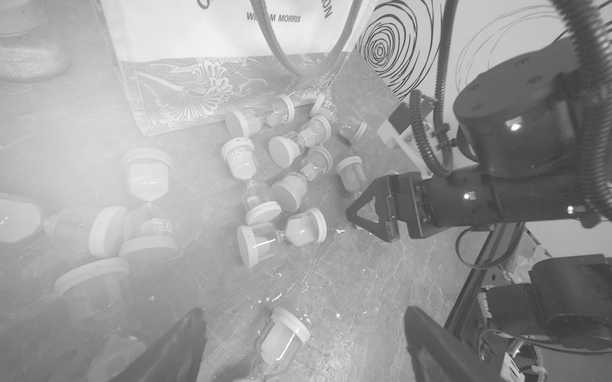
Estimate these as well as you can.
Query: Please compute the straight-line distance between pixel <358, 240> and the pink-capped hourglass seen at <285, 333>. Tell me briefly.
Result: Around 16.6 centimetres.
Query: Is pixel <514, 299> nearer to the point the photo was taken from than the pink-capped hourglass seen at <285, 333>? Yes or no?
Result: no
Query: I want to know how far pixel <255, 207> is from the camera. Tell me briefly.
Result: Roughly 23.9 centimetres.
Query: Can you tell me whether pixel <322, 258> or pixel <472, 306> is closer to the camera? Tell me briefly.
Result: Pixel <322, 258>.
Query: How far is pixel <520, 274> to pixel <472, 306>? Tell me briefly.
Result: 19.1 centimetres
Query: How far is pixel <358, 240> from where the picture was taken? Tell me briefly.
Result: 31.9 centimetres from the camera.
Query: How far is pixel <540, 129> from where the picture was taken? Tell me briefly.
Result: 13.1 centimetres from the camera.
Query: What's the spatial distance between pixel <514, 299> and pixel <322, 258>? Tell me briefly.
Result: Approximately 28.5 centimetres.
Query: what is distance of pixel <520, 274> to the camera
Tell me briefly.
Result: Somewhere near 42.5 centimetres.
